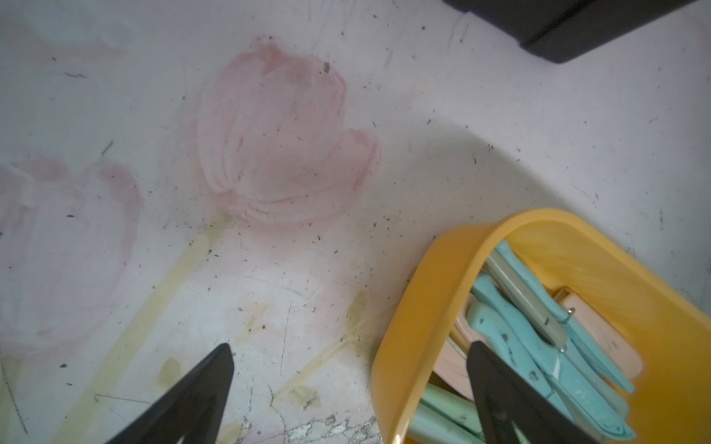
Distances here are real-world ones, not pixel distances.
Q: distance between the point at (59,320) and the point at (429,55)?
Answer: About 26.8 cm.
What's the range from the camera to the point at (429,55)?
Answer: About 17.8 cm.
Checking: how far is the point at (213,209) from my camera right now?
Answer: About 14.8 cm.
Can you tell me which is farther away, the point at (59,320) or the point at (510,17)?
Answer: The point at (510,17).
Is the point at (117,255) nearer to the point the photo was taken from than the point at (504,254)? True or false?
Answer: True.
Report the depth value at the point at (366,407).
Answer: About 16.9 cm.
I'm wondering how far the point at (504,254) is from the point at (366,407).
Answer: About 13.6 cm.
